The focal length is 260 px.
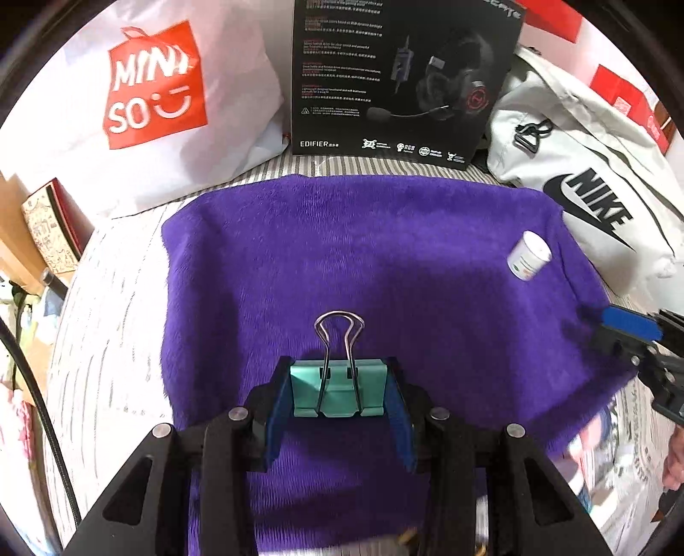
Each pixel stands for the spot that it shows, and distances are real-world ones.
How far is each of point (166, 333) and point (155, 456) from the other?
3.01 inches

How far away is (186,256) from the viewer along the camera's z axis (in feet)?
0.437

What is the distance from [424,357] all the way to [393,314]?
0.032 m

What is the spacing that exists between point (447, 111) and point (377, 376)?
25.8cm

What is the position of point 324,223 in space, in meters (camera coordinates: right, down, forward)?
(-0.010, -0.053, 0.184)

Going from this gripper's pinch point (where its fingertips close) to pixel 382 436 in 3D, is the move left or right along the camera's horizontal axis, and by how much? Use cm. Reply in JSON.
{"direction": "right", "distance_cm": 2.3}

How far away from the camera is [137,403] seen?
119mm

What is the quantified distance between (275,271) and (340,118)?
0.167m

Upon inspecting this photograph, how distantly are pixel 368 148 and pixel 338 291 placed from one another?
0.577 ft

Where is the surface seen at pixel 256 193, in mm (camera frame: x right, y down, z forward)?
(-56, -71, 163)

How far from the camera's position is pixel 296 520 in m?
0.094

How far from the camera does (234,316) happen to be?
14.7 centimetres

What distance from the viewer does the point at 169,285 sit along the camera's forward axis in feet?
0.421

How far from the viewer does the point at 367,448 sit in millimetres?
118

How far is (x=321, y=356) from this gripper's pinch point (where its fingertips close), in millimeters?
15

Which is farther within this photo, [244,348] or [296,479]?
[244,348]

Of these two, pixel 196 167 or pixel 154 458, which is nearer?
pixel 154 458

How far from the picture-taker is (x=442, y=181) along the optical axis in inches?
7.26

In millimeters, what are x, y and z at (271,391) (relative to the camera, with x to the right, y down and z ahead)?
(-24, 34, 87)

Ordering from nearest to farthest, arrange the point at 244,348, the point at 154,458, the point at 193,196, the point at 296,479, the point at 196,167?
the point at 154,458 < the point at 296,479 < the point at 244,348 < the point at 196,167 < the point at 193,196

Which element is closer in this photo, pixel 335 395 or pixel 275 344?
pixel 335 395

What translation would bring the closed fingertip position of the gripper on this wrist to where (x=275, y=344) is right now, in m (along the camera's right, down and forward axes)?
(-0.035, -0.008, 0.013)

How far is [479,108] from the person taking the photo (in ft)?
0.626

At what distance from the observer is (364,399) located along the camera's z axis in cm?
10.7

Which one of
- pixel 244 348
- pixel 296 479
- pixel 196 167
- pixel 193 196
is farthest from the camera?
pixel 193 196

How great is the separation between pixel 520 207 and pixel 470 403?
0.196 metres

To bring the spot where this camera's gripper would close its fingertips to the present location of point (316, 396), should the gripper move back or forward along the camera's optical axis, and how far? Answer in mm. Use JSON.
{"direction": "back", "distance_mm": 23}
